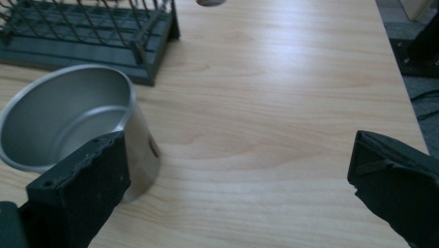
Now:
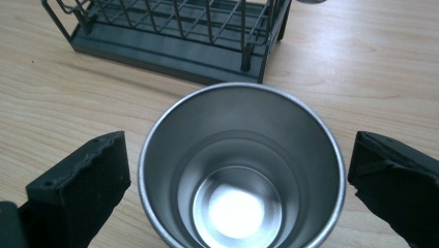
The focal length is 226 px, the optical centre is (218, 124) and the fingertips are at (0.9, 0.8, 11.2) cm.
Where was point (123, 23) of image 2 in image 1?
[31, 33]
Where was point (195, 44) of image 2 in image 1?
[101, 47]
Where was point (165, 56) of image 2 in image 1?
[76, 59]
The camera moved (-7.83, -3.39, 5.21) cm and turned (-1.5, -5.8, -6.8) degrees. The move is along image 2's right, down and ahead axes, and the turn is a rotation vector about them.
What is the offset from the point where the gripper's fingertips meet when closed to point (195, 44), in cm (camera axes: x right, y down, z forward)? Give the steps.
Same point in image 1: (101, 47)
Lens distortion: small
Corrected for the turn = (101, 47) rotated by (1.5, 5.8, 6.8) degrees = (137, 32)
Parallax in x = 137 - 195 = -58 px
Pixels from centre = 137 - 218 = -81 px
Depth = (focal length * move right - pixels from centre * move ahead) / parallax = (226 * (-7.83) - (-81) * 5.21) / (-58) = (-1769.58 - (-422.01)) / (-58) = -1347.57 / (-58) = 23.2 cm
Right of the camera = (x - centre x) * depth / focal length = (195 - 218) * 23.2 / 226 = -2.4 cm
Down from the camera = (y - centre y) * depth / focal length = (44 - 124) * 23.2 / 226 = -8.2 cm
Offset = (right, down, depth) - fingertips = (-2.4, -8.2, 23.2) - (0.9, 0.8, 11.2) = (-3.3, -9.0, 12.0) cm
Between the fingers? no
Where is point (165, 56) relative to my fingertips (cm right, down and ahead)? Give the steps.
Same point in image 1: (76, 59)
Lens distortion: small
Corrected for the turn = (76, 59) rotated by (1.5, 5.8, 6.8) degrees = (113, 42)
Parallax in x = 113 - 165 = -52 px
Pixels from centre = 113 - 218 = -105 px
Depth = (focal length * move right - pixels from centre * move ahead) / parallax = (226 * (-7.83) - (-105) * 5.21) / (-52) = (-1769.58 - (-547.05)) / (-52) = -1222.53 / (-52) = 23.5 cm
Right of the camera ≈ -5.6 cm
Down from the camera ≈ -7.2 cm
Offset = (right, down, depth) - fingertips = (-5.6, -7.2, 23.5) - (0.9, 0.8, 11.2) = (-6.5, -8.0, 12.3) cm
Between the fingers? no
